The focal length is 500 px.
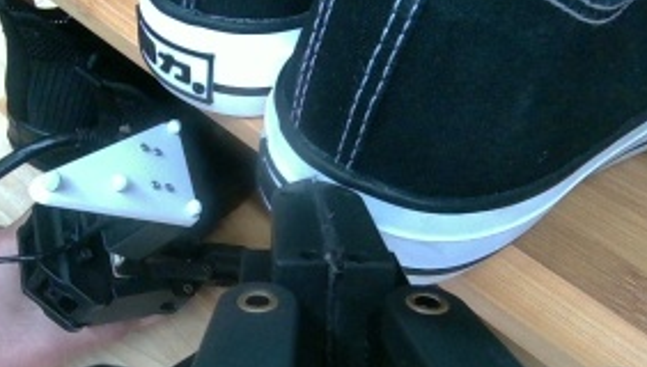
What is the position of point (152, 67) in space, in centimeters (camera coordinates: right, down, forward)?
(-5.4, -3.7, 15.3)

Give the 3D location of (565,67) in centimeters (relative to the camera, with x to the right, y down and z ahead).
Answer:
(4.9, -2.4, 11.0)

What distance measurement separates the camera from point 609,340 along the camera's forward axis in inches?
5.23

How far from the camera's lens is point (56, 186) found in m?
0.160

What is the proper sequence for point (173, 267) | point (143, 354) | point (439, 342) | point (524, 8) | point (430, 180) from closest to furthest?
point (439, 342) < point (524, 8) < point (430, 180) < point (173, 267) < point (143, 354)

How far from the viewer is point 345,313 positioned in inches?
3.18

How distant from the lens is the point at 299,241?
0.085 m

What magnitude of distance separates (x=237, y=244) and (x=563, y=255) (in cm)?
23.0

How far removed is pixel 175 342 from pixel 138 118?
0.458ft

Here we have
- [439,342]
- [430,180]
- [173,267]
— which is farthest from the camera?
[173,267]

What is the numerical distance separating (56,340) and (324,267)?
0.210 meters

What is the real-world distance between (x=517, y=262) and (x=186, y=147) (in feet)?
0.507

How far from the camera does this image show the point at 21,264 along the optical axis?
0.213 meters

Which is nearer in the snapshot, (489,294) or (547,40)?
(547,40)

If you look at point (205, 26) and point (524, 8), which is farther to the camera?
point (205, 26)

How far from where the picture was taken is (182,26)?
135 millimetres

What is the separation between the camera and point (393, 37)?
0.106 metres

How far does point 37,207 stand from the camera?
216 millimetres

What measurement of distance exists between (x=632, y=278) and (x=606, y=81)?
2.53 inches

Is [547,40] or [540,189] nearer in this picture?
[547,40]

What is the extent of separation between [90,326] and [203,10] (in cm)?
17.7

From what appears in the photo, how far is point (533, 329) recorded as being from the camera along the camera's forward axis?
0.132 m

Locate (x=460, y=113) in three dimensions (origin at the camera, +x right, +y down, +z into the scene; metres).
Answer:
(0.029, -0.015, 0.112)
